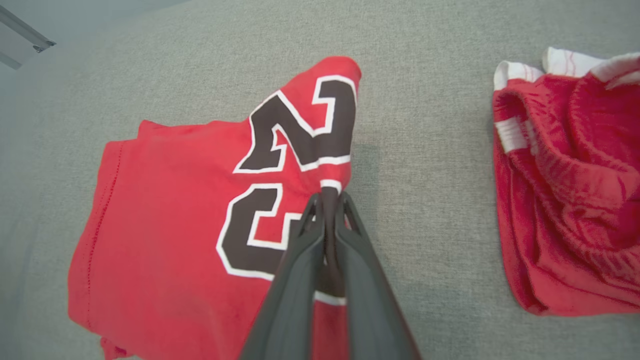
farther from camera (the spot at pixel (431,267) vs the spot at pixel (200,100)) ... spot at pixel (200,100)
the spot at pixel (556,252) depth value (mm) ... 116
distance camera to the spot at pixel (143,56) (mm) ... 293
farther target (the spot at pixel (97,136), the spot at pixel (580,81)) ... spot at pixel (97,136)
